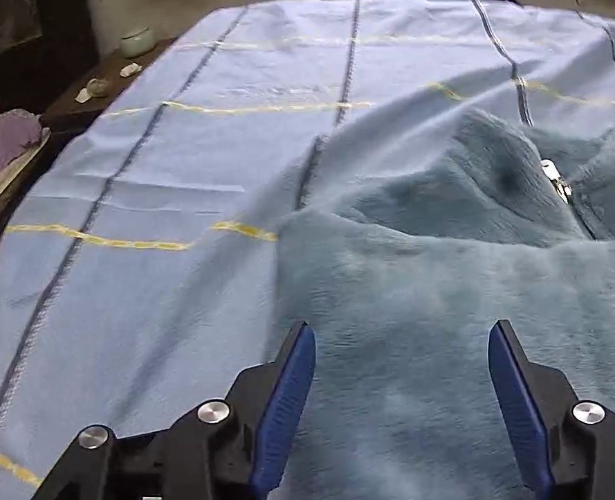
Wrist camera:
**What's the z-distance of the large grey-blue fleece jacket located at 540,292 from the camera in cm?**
15.9 cm

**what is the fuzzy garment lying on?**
a light blue striped sheet

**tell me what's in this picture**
a gripper with two blue-padded fingers is over a fuzzy grey-blue garment with a zipper, laid on a light blue sheet with dark and yellow stripes.

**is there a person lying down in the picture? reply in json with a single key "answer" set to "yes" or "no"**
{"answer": "no"}

